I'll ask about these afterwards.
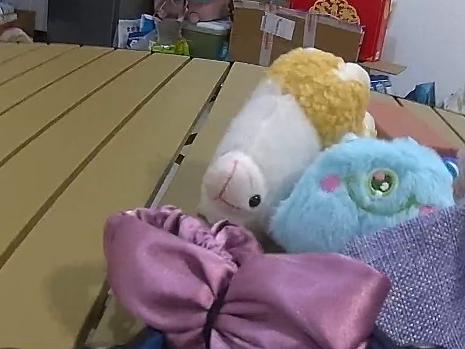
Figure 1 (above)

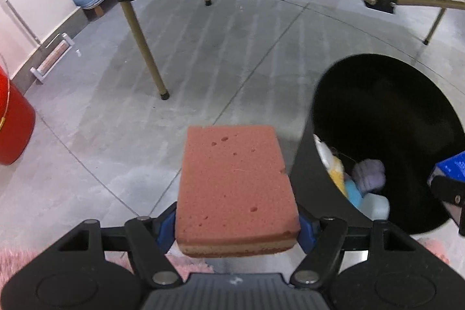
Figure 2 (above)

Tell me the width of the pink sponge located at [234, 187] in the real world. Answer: 6.5 centimeters.
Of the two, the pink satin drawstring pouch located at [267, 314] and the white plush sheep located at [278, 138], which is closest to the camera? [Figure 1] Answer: The pink satin drawstring pouch.
